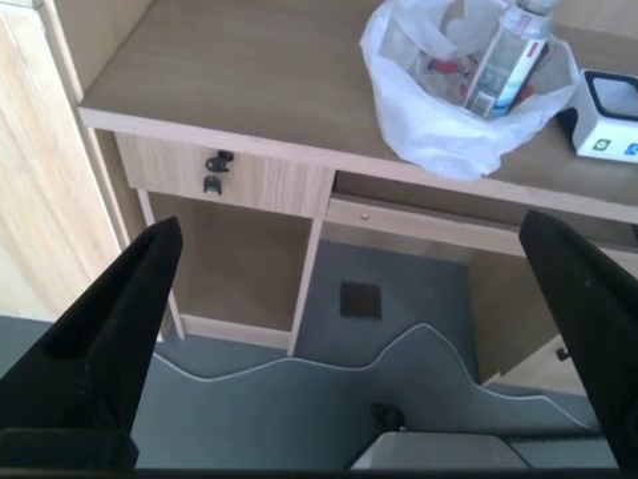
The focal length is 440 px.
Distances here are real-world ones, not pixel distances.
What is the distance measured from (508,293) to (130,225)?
2.805 feet

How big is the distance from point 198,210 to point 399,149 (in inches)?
22.45

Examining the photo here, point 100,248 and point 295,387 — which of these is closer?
point 100,248

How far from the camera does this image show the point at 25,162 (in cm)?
61.1

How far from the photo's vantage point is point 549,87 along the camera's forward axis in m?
0.629

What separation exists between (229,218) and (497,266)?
70.4cm

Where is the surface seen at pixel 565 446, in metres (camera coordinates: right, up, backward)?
(0.596, -0.502, -1.083)

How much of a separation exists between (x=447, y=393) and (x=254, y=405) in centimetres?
47.8

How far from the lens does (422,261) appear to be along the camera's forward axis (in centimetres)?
132.6

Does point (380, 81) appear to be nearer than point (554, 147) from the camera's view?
Yes

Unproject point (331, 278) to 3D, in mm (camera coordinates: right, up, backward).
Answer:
(32, -113, -1239)

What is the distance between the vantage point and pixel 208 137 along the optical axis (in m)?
0.550

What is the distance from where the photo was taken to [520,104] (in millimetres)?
550

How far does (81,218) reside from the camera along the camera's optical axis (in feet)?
2.269

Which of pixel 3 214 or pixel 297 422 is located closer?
pixel 3 214

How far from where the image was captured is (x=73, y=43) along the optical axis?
0.509 meters

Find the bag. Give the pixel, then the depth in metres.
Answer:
[455, 113], 0.521 metres

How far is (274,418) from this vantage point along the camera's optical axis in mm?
1002
